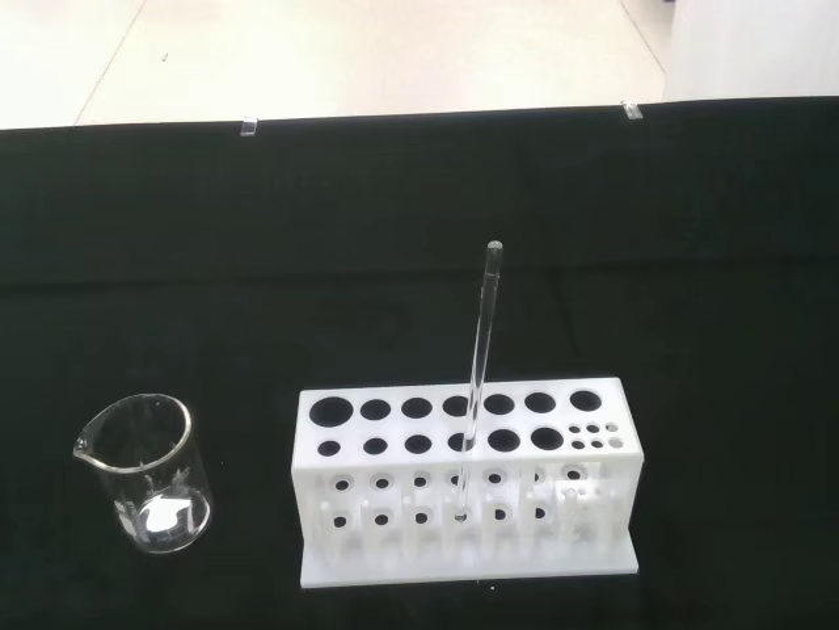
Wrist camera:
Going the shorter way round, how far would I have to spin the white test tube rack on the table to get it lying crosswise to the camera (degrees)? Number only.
1

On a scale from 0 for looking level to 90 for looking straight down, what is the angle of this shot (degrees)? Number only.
40

